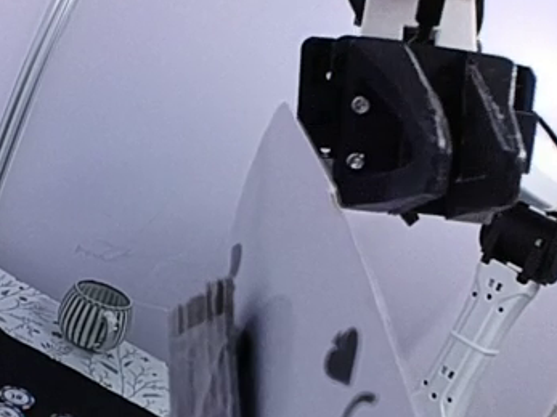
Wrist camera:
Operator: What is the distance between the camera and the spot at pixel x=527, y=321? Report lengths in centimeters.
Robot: Approximately 76.2 cm.
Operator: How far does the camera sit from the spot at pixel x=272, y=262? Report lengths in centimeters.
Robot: Approximately 8.4 cm.
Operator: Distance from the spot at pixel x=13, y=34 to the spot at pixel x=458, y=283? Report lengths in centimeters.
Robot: Approximately 80.3 cm.
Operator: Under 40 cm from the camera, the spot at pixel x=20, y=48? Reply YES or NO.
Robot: NO.
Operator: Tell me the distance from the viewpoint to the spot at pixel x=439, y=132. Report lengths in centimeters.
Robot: Approximately 15.0 cm.
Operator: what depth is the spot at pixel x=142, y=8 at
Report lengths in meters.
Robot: Approximately 0.854 m.
